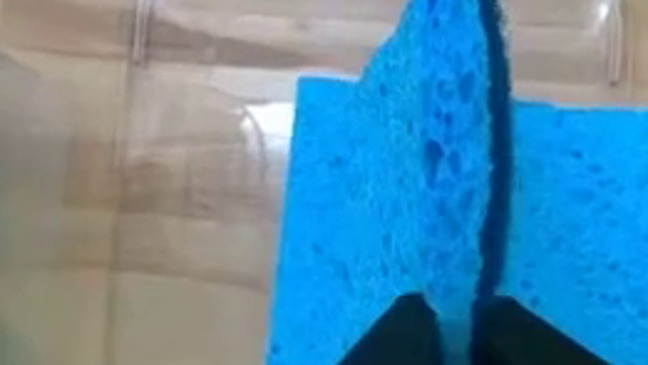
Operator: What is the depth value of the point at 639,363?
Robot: It's roughly 0.135 metres from the lens.
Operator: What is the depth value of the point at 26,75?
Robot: It's roughly 0.270 metres from the lens.
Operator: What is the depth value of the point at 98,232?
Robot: It's roughly 0.260 metres from the lens.
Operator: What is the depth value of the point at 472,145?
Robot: It's roughly 0.106 metres from the lens.
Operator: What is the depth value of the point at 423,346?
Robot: It's roughly 0.085 metres from the lens.
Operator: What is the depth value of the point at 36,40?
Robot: It's roughly 0.269 metres from the lens.
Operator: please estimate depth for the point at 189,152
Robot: The point at 189,152 sits about 0.252 metres away.
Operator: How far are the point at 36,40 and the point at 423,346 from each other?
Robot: Around 0.221 metres.
